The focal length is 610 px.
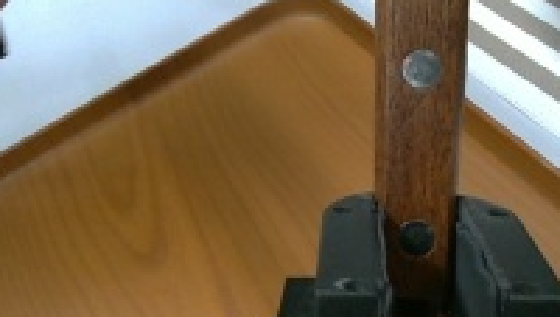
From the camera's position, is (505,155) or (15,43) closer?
(505,155)

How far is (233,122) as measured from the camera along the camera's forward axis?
0.982 feet

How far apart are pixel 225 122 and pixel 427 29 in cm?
22.5

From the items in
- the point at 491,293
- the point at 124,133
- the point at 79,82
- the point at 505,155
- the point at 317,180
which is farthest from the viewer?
the point at 79,82

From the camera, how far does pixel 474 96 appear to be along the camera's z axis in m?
0.265

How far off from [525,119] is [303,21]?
138 millimetres

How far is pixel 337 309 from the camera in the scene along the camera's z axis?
71 millimetres

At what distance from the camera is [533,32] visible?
281 mm

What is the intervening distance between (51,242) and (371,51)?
0.173m

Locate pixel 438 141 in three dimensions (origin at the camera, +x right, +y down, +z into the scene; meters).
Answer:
(0.022, -0.002, 0.083)

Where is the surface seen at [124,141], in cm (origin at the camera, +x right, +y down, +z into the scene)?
(-7.6, -0.8, 31.6)

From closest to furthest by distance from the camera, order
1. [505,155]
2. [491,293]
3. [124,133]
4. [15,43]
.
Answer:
1. [491,293]
2. [505,155]
3. [124,133]
4. [15,43]

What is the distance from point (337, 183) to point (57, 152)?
0.509 feet

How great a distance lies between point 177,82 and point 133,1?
10.7cm

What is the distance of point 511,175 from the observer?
0.226 m

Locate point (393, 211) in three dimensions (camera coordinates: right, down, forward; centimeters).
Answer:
(1.7, 0.8, 8.8)

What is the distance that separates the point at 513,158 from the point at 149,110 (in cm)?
18.7

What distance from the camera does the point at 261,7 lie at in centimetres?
33.9

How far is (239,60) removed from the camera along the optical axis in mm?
331

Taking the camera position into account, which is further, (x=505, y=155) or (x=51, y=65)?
(x=51, y=65)

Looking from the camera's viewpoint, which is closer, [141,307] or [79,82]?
[141,307]

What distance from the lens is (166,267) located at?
25.4cm

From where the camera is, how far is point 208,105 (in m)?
0.314
